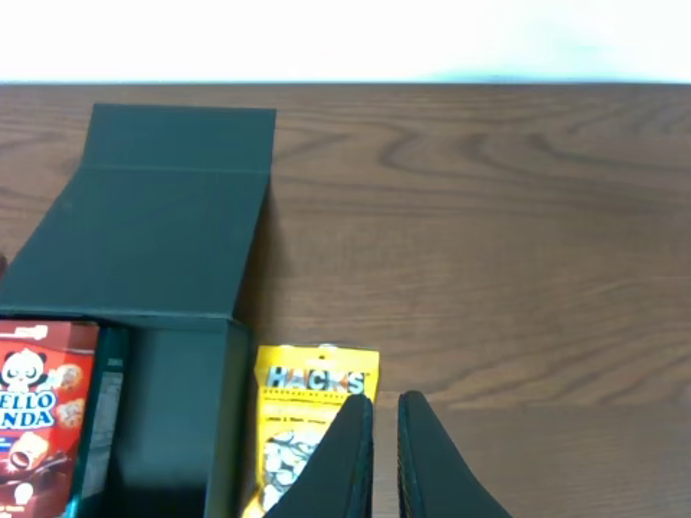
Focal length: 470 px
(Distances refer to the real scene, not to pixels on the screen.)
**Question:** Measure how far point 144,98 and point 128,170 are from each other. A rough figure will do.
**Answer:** They're about 93 mm apart.

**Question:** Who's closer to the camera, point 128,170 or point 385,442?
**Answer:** That would be point 385,442.

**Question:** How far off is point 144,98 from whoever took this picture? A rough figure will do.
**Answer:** It's about 533 mm away.

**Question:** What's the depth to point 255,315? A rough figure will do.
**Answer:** I'd estimate 462 mm.

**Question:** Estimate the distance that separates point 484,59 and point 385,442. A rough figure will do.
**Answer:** I'd say 408 mm.

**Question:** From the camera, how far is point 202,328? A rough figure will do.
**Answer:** The depth is 441 mm.

